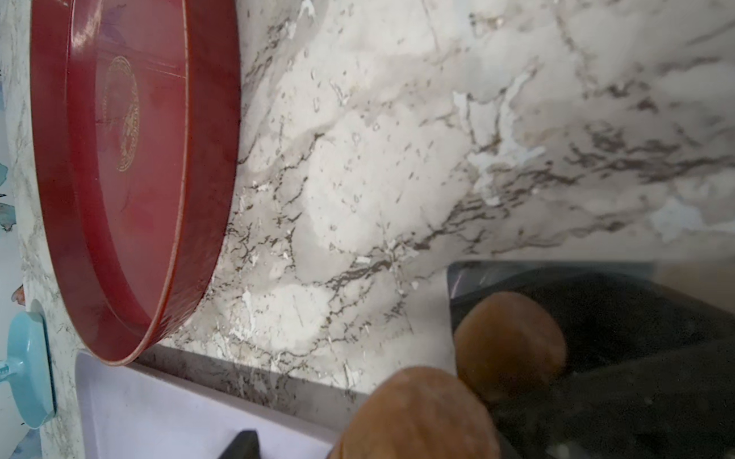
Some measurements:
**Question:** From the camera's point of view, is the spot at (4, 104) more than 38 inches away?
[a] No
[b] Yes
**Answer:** a

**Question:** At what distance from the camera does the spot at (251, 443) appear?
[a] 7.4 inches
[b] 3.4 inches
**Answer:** b

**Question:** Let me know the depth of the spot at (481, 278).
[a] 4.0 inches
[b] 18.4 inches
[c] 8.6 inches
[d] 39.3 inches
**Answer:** a

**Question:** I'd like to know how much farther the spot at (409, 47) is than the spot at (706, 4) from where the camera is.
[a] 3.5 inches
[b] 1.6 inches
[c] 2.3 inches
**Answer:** b

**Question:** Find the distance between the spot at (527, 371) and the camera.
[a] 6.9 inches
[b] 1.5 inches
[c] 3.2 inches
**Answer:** c

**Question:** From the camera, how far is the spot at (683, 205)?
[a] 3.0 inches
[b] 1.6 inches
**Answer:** a

